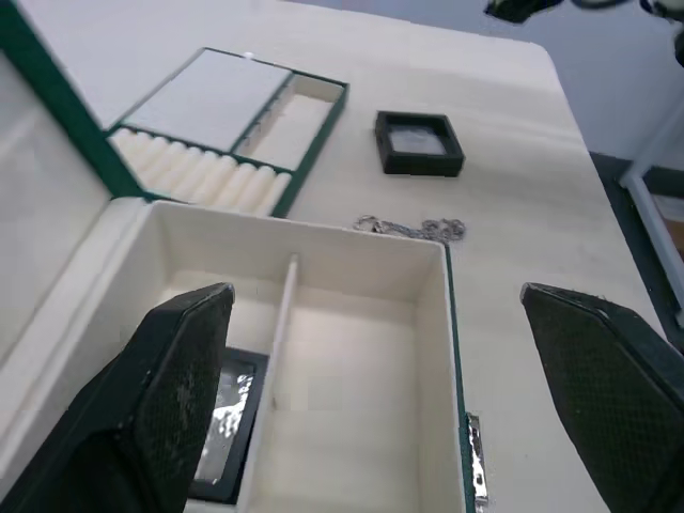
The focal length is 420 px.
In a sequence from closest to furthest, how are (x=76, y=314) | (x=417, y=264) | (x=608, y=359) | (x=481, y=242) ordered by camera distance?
(x=608, y=359) → (x=76, y=314) → (x=417, y=264) → (x=481, y=242)

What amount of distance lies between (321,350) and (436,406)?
0.074 m

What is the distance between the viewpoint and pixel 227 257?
9.64 inches

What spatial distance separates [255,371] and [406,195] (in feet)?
0.637

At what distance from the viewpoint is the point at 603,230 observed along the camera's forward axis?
0.336 m

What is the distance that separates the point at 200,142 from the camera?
12.47 inches

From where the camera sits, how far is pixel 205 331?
82 mm

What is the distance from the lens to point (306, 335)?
24.1 cm

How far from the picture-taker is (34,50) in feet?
0.544

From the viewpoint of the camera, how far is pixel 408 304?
0.262 meters

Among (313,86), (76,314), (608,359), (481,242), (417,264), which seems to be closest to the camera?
(608,359)

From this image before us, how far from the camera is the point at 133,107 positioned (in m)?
0.382

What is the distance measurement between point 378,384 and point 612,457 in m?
0.164

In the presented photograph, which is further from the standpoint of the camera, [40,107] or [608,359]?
[40,107]

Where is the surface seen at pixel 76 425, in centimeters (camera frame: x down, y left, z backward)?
(2.2, 3.5, -5.5)

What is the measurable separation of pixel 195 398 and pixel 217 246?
173 millimetres

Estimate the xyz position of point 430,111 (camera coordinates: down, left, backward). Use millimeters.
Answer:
(-150, -92, -427)

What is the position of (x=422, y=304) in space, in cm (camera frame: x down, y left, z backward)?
(2.7, -4.8, -24.6)

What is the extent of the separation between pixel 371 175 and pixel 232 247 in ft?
0.506

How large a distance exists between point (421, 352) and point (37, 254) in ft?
0.622

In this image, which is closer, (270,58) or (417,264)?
(417,264)

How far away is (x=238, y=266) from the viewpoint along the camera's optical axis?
249 millimetres

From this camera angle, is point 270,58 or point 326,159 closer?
point 326,159
